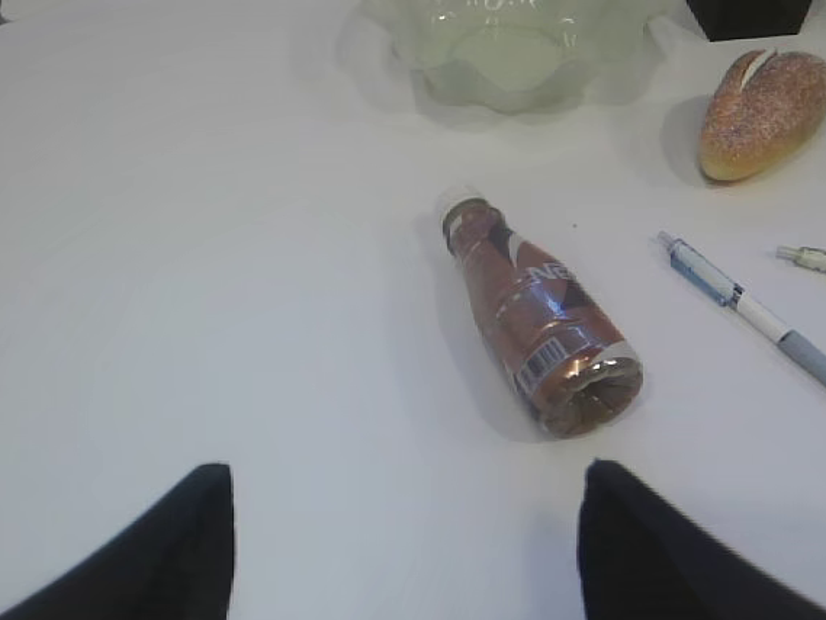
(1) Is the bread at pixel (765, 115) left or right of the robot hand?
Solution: Right
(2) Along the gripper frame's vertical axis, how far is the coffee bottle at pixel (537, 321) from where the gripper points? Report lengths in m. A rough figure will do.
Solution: 0.05 metres down
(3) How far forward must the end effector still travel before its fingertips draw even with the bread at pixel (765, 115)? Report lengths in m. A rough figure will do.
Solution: Approximately 0.34 metres
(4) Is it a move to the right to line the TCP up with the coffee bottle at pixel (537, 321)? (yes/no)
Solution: Yes
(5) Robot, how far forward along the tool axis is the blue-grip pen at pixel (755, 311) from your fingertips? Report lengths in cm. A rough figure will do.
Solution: Approximately 27 centimetres
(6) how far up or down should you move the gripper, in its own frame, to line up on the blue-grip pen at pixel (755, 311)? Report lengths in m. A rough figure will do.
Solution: 0.06 metres down
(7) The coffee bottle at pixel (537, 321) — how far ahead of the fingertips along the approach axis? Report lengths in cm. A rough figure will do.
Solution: Approximately 22 centimetres
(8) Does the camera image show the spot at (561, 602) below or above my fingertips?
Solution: Below
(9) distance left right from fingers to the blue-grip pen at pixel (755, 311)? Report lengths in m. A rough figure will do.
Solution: 0.20 metres right
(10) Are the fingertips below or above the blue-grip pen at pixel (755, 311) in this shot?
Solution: Below
